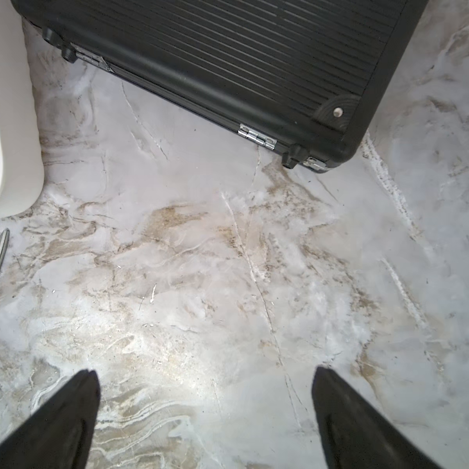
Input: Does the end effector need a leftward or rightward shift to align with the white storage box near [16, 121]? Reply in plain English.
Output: The answer is left.
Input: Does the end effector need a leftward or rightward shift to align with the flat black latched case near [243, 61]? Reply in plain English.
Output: The answer is right.
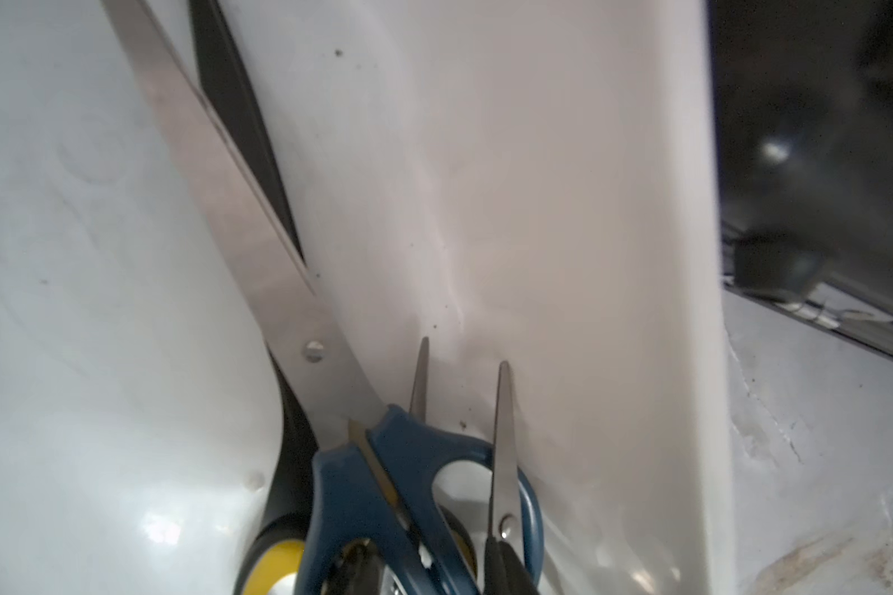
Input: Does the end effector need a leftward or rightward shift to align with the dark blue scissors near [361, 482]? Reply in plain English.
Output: The answer is left.
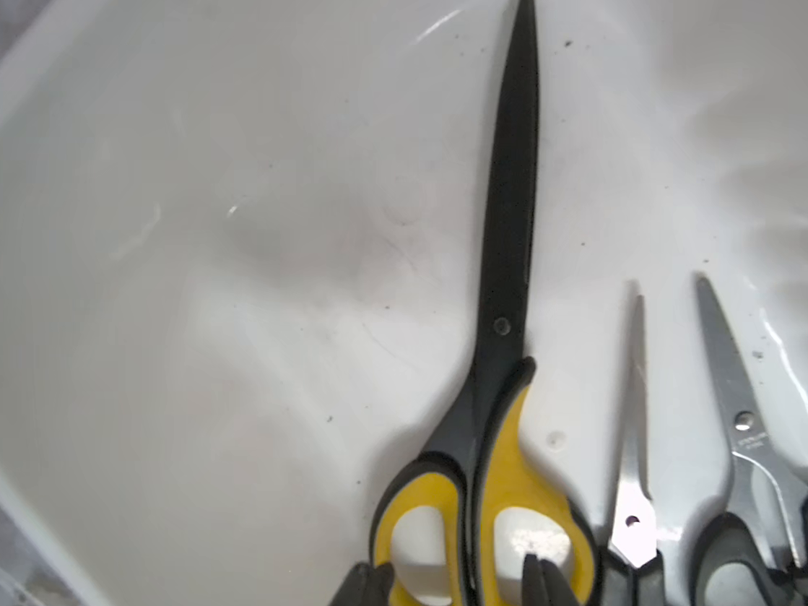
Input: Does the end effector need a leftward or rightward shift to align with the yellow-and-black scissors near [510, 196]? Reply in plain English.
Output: The answer is right.
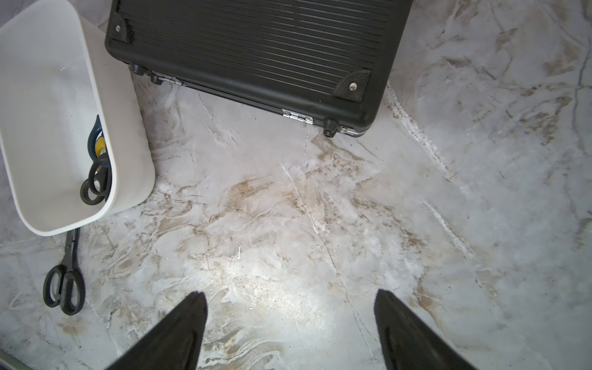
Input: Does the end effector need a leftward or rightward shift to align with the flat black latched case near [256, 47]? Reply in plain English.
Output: The answer is left.
